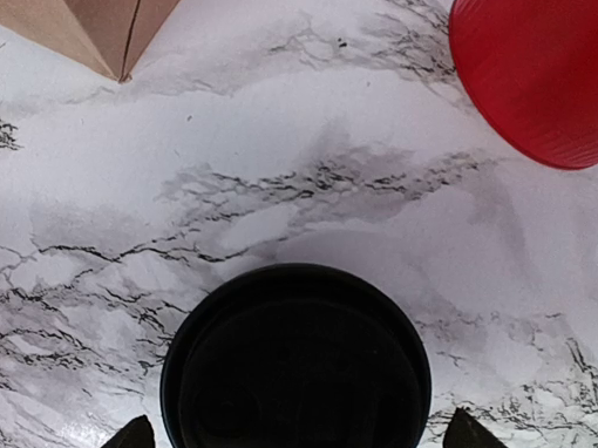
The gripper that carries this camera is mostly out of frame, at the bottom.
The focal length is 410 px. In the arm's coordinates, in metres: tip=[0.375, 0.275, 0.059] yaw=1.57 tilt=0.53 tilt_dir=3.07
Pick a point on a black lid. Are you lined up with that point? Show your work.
Black lid: pixel (297, 384)
Where the gripper would land: (300, 437)
Gap right in the image: about 0.000 m
Gap up in the image: about 0.015 m
Image right, in the arm's axes = (cos(yaw), sin(yaw)) = (cos(1.57), sin(1.57)) = (0.001, 1.000)
Image up, in the arm's axes = (-sin(yaw), cos(yaw)) = (-1.000, 0.001)
Move = gap right * image right + gap up * image up = 0.000 * (0.001, 1.000) + 0.015 * (-1.000, 0.001) = (-0.015, 0.000) m
Target = tip + move = (0.375, 0.275) + (-0.015, 0.000) = (0.360, 0.275) m
Distance to move = sqrt((-0.015)^2 + 0.000^2) = 0.015 m
Lined up (within 0.02 m)? 0.015 < 0.02, so yes
